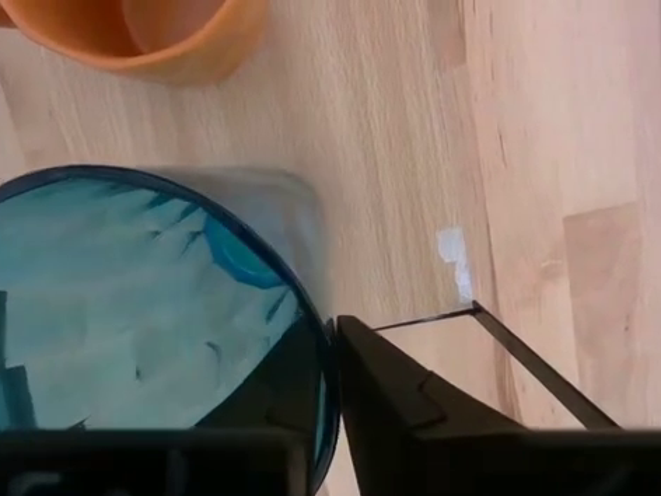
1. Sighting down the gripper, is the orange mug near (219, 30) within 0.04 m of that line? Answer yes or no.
No
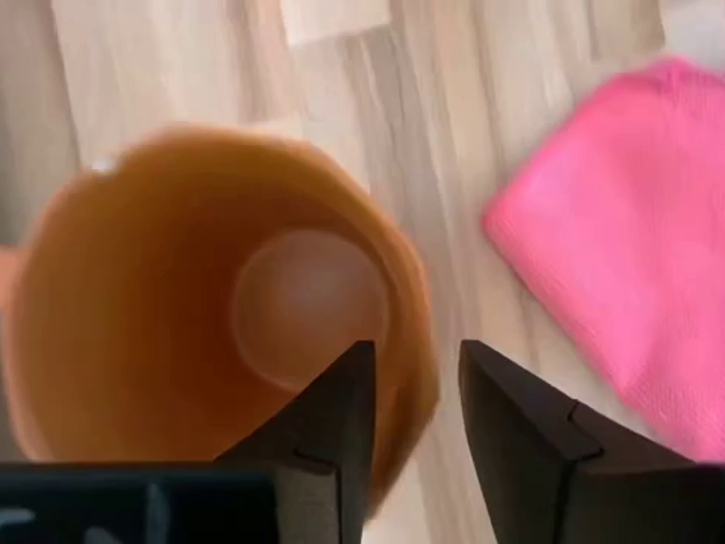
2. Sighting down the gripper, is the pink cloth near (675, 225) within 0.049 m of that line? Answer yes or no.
No
